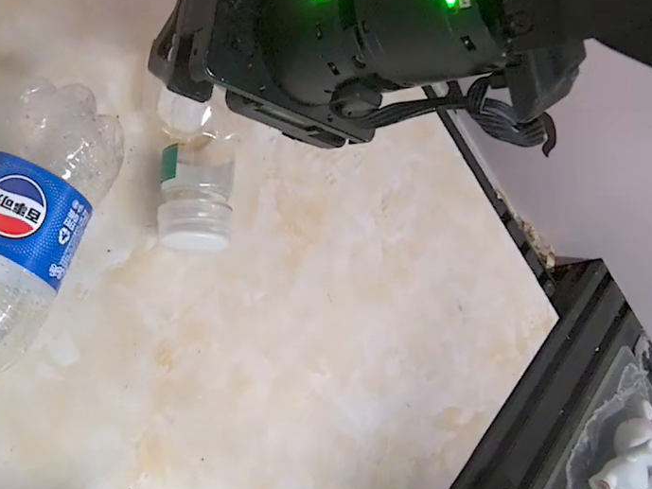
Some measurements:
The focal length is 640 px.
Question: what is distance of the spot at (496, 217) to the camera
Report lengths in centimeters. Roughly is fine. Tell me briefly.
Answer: Roughly 54 cm.

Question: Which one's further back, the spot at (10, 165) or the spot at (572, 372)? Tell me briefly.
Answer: I think the spot at (572, 372).

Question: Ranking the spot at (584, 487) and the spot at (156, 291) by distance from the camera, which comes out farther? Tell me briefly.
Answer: My answer is the spot at (584, 487).

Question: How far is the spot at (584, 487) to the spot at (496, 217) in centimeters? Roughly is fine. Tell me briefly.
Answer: Approximately 20 cm.

